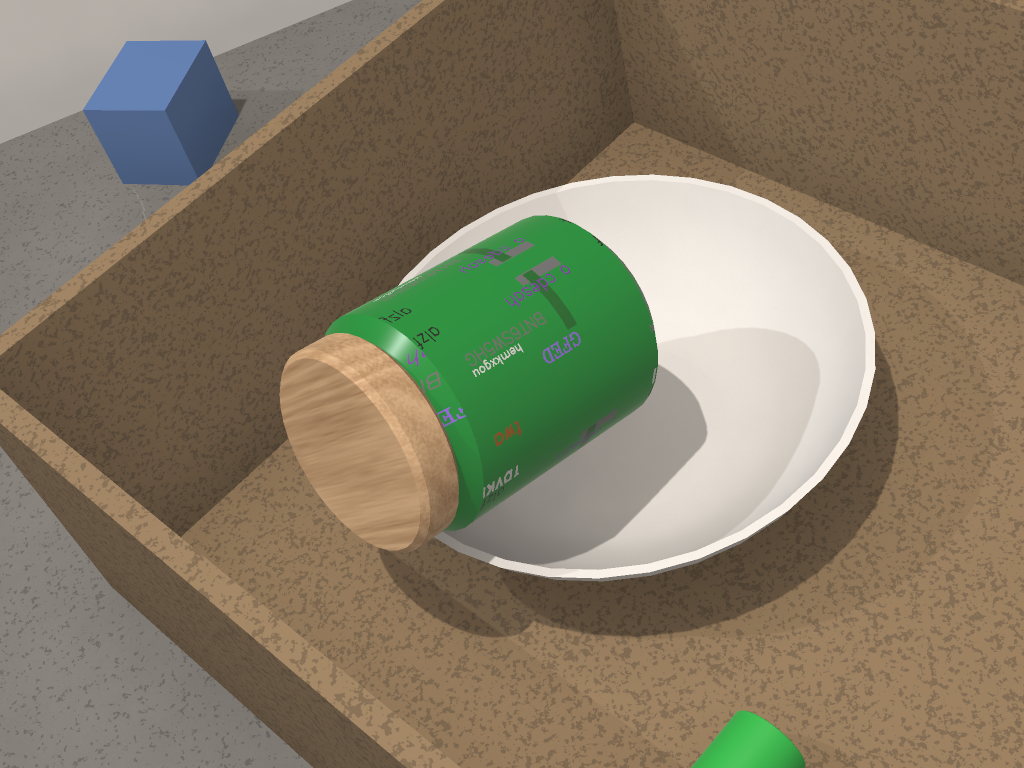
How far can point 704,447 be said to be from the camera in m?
0.485

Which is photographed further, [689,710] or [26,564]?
[26,564]

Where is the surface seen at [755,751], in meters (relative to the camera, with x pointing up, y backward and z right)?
(-0.103, -0.389, 0.068)

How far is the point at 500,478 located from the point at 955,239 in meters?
0.218

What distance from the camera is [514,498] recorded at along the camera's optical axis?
485mm

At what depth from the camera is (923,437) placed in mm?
474

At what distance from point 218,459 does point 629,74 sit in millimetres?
237

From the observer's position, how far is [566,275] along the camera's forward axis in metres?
0.421

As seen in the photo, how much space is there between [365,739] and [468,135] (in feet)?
0.905

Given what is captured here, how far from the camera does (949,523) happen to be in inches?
17.76

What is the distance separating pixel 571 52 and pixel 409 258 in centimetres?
10.7

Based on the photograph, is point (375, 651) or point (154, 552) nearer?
point (154, 552)

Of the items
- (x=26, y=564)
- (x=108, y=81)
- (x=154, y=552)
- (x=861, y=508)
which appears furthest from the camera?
(x=108, y=81)

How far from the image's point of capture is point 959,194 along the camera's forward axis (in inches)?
19.62

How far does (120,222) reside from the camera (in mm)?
639

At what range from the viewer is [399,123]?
0.500 metres

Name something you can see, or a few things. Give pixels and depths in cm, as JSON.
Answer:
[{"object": "jar", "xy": [469, 381], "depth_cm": 39.1}]

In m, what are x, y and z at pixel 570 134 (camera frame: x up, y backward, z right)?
(0.104, -0.578, 0.024)
